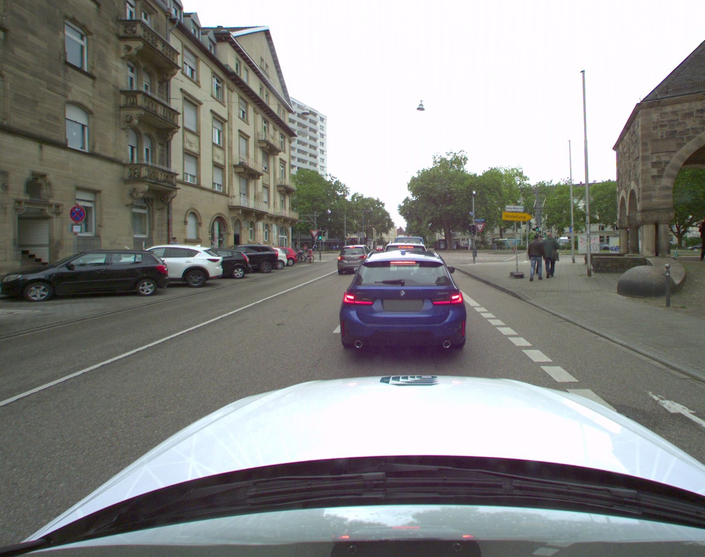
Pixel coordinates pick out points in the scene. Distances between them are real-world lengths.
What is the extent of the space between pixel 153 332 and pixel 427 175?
66.8m

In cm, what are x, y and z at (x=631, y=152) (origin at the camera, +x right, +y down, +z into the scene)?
(1271, -562, 1376)

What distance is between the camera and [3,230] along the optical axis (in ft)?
46.9

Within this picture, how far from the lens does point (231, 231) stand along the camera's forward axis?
1196 inches

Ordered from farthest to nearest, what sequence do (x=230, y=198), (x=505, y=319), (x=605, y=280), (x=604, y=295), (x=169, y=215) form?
(x=230, y=198) > (x=169, y=215) > (x=605, y=280) > (x=604, y=295) > (x=505, y=319)

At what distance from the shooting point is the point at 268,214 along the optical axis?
3608 cm

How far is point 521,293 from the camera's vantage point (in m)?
9.74

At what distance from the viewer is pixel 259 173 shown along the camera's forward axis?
33.4 m

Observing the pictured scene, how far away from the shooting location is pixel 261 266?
71.1 ft

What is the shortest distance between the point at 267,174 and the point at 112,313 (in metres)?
30.1

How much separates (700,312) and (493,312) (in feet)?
13.2

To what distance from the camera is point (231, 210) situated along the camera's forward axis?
30.1 metres

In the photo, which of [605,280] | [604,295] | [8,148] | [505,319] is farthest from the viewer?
[8,148]

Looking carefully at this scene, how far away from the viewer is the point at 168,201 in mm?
21655

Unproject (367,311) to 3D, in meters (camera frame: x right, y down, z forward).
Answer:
(0.22, 0.40, 4.53)

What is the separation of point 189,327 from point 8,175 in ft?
40.1

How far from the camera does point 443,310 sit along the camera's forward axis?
4.40m

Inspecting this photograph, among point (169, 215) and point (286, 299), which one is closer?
point (286, 299)

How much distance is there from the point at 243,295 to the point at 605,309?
416 inches

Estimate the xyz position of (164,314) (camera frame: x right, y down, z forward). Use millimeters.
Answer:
(-4476, 798, 9443)

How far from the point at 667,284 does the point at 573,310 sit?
2055mm

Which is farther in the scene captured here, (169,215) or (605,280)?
(169,215)

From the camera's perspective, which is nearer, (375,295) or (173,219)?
(375,295)
